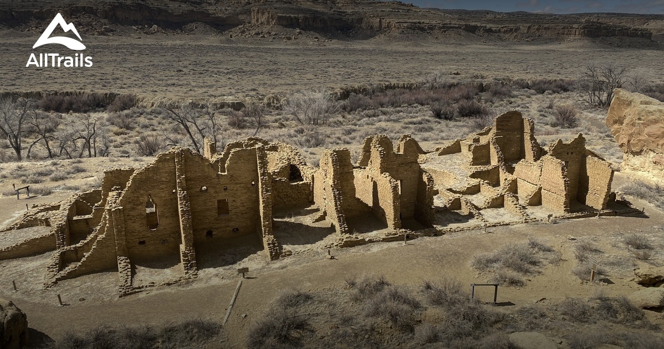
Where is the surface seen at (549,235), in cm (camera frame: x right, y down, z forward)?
(761, 212, 1551)

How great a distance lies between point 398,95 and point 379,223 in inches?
1441

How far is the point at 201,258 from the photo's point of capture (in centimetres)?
1434

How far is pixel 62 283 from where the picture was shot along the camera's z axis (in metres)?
13.0

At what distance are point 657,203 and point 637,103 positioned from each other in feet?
21.9

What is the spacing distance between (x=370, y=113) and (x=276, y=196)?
89.0ft

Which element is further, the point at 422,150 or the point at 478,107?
the point at 478,107

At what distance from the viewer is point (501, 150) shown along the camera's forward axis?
2272 centimetres

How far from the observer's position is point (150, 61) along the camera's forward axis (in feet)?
235

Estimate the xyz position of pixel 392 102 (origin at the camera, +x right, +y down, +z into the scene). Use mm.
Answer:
(6600, -7866, 48188)

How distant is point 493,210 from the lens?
1805cm

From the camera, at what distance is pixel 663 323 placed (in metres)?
9.64

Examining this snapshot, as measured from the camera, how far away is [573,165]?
61.0 ft

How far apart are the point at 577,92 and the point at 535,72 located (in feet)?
55.2

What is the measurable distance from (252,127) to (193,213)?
24134 millimetres

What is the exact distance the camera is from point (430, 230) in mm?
15875

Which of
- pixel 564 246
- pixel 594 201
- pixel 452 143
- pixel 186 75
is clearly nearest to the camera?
pixel 564 246

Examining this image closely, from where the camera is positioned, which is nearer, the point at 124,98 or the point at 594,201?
the point at 594,201

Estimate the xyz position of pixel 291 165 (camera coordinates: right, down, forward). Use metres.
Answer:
(-1.91, -0.43, 20.73)

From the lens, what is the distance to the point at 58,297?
11.8 metres

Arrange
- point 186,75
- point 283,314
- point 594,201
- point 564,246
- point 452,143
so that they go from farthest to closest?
1. point 186,75
2. point 452,143
3. point 594,201
4. point 564,246
5. point 283,314

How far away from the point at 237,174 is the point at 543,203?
1257 centimetres

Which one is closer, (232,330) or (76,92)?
(232,330)
